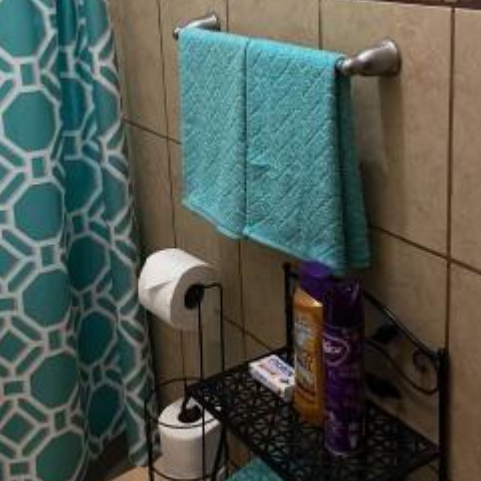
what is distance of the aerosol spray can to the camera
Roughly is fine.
about 5 feet
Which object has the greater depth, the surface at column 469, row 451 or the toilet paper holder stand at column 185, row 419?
the toilet paper holder stand at column 185, row 419
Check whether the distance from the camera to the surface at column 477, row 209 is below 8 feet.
yes
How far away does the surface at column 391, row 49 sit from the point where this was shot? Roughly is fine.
about 5 feet
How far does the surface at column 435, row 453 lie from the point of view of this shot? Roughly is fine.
about 5 feet
